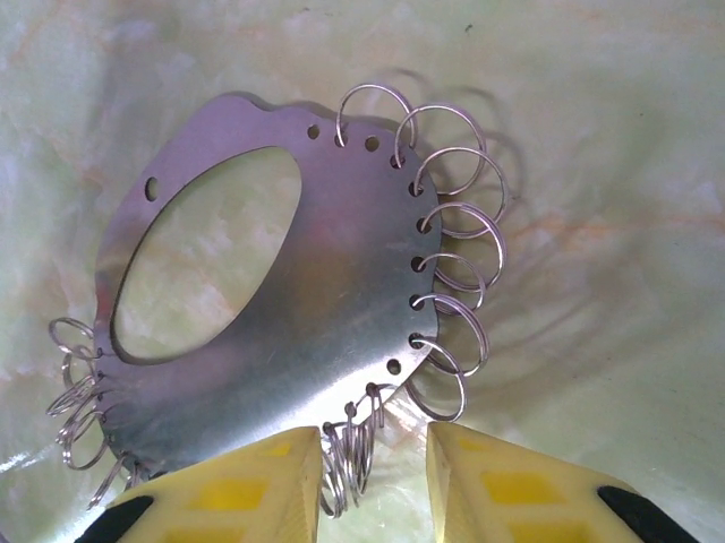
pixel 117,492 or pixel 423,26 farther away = Pixel 117,492.
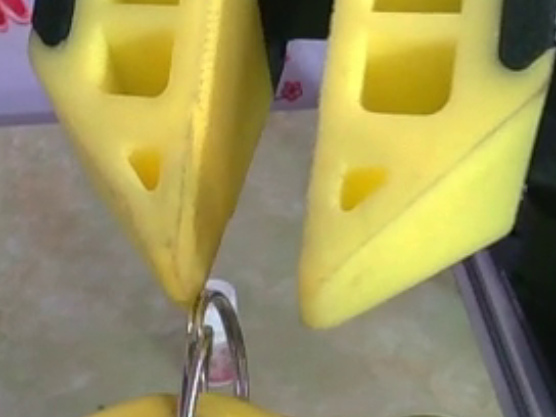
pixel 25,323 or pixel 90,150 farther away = Pixel 25,323.
